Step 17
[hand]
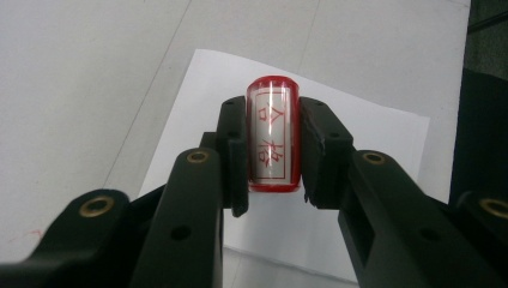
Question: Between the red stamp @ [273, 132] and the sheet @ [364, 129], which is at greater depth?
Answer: It would be the sheet.

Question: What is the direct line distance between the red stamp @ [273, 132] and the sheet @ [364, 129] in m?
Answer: About 0.088 meters apart.

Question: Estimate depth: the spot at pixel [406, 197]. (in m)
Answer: Around 0.063 meters.

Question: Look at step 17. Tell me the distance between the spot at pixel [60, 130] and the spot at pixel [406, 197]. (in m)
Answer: The distance is about 0.193 meters.

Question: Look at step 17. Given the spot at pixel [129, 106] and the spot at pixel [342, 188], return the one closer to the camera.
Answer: The spot at pixel [342, 188], I think.

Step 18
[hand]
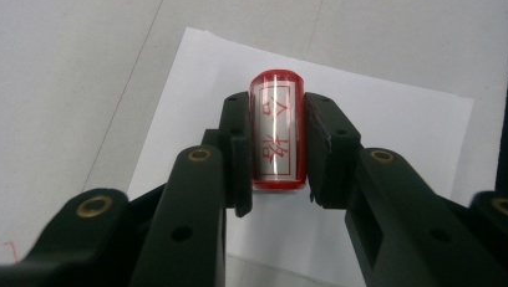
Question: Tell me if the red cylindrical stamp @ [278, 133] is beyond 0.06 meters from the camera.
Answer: Yes.

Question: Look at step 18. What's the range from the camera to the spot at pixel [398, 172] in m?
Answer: It's 0.072 meters away.

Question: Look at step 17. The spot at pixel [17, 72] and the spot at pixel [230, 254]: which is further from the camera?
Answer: The spot at pixel [17, 72] is the more distant one.

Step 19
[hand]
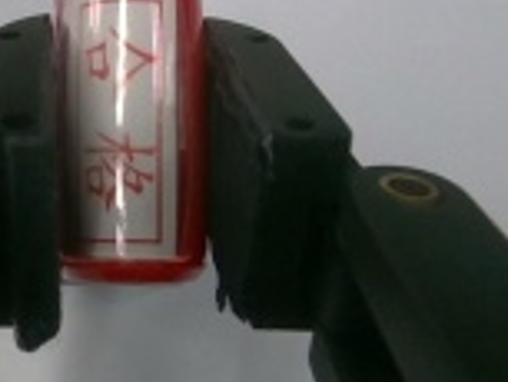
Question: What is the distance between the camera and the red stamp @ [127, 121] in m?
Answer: Its depth is about 0.101 meters.

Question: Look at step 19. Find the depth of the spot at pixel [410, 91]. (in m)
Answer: Approximately 0.147 meters.

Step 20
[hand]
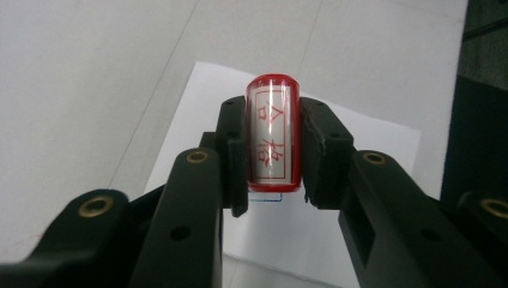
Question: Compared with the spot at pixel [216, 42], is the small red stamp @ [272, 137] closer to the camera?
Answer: Yes.

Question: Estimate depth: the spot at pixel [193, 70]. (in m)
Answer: The camera is 0.185 meters from the spot at pixel [193, 70].

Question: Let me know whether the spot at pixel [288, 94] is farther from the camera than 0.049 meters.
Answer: Yes.

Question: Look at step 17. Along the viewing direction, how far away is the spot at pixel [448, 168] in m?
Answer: I'd estimate 0.160 meters.

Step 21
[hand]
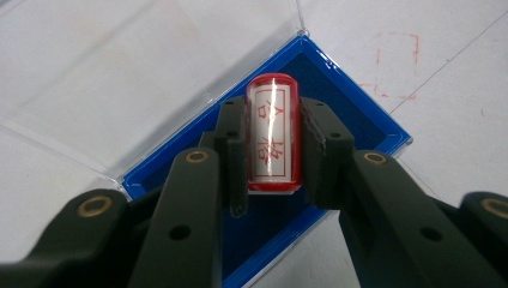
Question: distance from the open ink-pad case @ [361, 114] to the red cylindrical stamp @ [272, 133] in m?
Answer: Approximately 0.063 meters.

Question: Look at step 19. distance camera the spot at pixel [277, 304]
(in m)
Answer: The spot at pixel [277, 304] sits about 0.094 meters away.

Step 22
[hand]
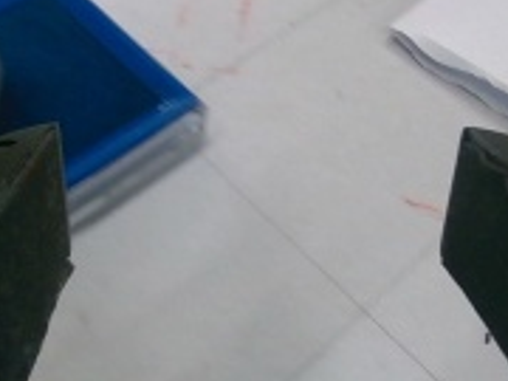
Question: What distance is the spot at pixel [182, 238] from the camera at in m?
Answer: Somewhere near 0.182 meters.

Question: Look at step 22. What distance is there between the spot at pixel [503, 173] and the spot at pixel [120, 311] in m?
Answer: Roughly 0.110 meters in a straight line.

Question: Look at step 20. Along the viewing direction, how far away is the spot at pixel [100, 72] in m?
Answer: 0.185 meters from the camera.

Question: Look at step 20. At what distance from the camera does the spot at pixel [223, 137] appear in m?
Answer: Estimated at 0.084 meters.

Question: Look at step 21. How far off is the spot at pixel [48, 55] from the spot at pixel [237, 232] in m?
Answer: Around 0.178 meters.

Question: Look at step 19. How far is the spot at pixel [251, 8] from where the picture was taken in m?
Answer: The camera is 0.142 meters from the spot at pixel [251, 8].

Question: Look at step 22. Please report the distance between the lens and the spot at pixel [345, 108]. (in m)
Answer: That's 0.214 meters.

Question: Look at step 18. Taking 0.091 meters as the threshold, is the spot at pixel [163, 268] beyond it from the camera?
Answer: No.

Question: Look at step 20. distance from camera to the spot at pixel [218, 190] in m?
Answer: It's 0.067 meters away.

